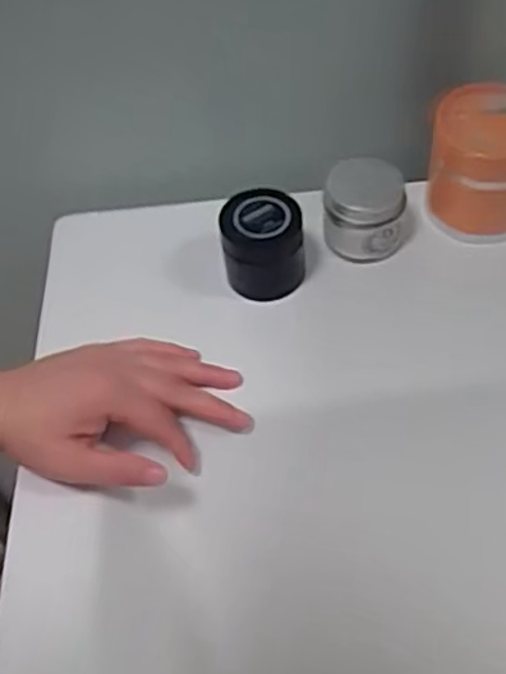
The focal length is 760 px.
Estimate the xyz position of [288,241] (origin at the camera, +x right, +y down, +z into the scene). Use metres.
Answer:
(0.024, -0.065, 0.521)

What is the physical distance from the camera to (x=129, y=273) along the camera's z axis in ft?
1.974

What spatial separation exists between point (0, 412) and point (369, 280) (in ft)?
0.891

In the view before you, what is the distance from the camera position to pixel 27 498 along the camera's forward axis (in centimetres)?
46.9

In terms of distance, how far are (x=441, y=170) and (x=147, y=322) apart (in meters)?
0.249

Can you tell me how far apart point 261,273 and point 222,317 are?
4.6cm

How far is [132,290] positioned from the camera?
1.960 feet

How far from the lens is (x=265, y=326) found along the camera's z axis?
54.6 cm

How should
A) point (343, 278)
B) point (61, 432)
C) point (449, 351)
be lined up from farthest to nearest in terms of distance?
point (343, 278), point (449, 351), point (61, 432)

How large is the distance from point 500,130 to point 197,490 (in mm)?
328

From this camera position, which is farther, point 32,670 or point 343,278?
point 343,278

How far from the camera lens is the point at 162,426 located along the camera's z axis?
0.472 metres

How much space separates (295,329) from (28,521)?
0.216 meters

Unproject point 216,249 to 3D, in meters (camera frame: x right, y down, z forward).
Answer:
(-0.028, -0.067, 0.586)

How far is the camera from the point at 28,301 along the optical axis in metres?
0.683

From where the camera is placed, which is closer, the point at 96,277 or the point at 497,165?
the point at 497,165

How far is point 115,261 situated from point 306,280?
156mm

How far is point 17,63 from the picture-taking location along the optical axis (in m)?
0.517

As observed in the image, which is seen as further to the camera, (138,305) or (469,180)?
(138,305)

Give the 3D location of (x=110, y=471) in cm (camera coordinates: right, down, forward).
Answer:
(-8.4, 8.0, 45.6)

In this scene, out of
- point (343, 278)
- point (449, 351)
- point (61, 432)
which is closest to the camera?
point (61, 432)

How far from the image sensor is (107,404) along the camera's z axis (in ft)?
1.503

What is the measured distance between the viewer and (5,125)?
56.8cm
